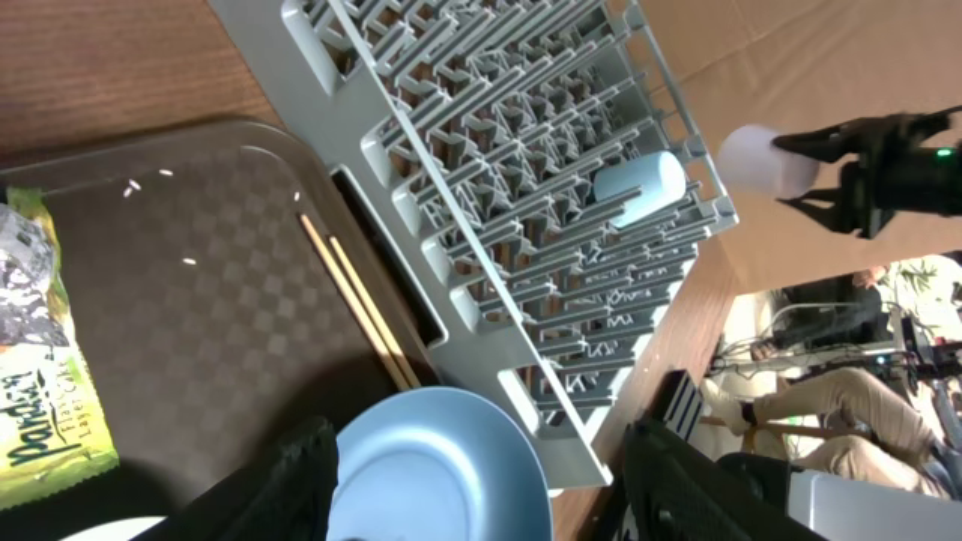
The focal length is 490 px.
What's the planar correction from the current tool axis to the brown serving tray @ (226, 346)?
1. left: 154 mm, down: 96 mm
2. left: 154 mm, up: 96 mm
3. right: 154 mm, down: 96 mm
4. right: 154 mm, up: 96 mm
1
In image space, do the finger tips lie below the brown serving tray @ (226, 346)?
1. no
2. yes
2
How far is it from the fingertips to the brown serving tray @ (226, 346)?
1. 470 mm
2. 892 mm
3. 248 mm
3
